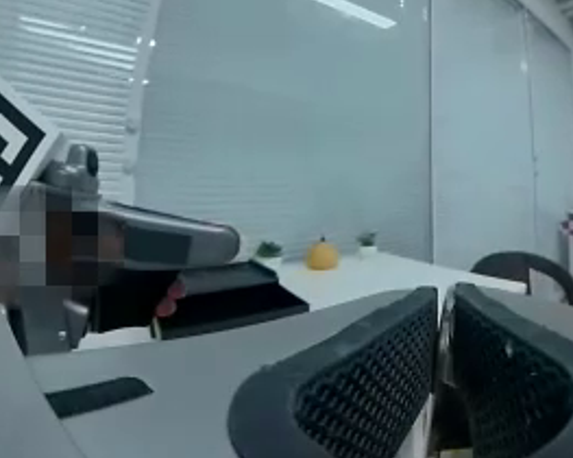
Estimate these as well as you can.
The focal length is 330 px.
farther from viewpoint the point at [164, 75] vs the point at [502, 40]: The point at [502, 40]
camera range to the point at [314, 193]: 110 cm
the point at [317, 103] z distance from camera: 105 cm
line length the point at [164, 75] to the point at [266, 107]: 30 cm
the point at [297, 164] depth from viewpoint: 106 cm
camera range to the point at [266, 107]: 99 cm
